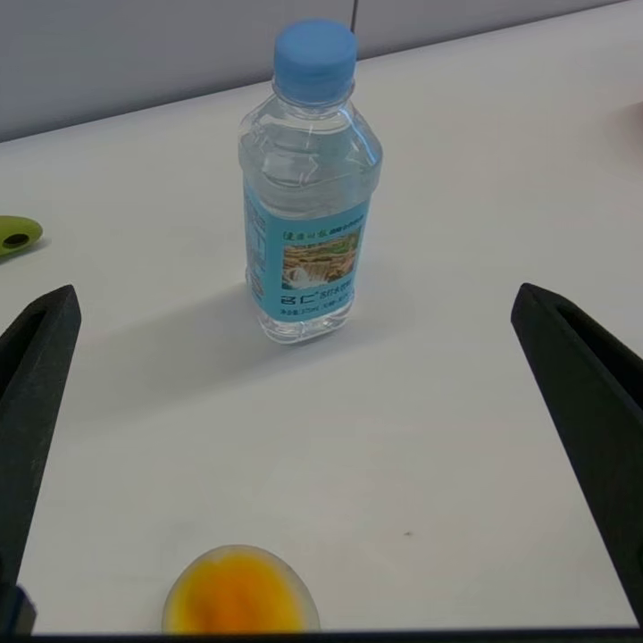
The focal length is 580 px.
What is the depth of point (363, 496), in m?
0.296
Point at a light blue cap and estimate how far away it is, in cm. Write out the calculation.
Position in the image: (317, 50)
Endpoints: (274, 62), (354, 62)
Size in pixels = 354 − 274 = 80 px
Physical size ≈ 3.0 cm
Depth = focal length × physical size / size in pixels = 580 × 3.0 / 80 = 21.8 cm
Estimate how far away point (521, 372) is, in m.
0.338
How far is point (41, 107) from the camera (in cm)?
45.9
